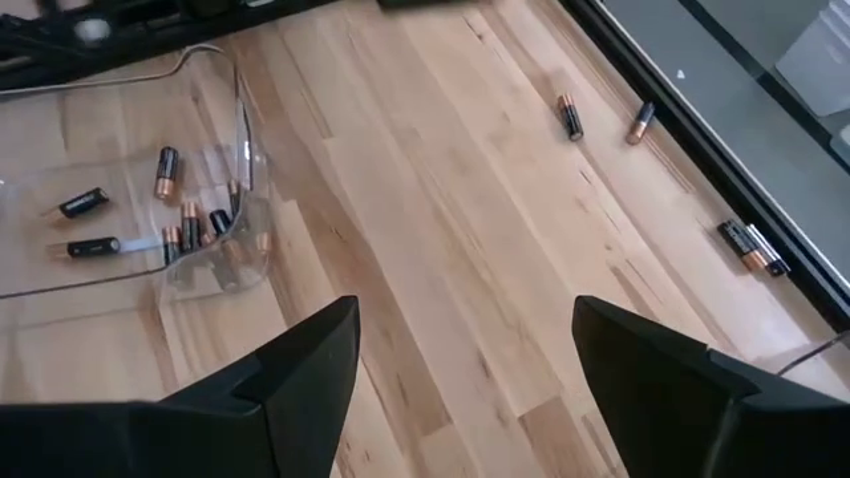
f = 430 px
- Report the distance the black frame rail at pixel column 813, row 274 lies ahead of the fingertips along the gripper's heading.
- The forward offset of the black frame rail at pixel column 813, row 274 from the gripper's fingertips along the approach axis is 23.1 cm.
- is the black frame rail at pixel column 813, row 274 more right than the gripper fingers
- Yes
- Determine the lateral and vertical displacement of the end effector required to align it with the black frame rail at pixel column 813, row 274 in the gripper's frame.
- To line the gripper up with the black frame rail at pixel column 813, row 274 in its own frame, it should move 30.9 cm to the right and 9.8 cm down.
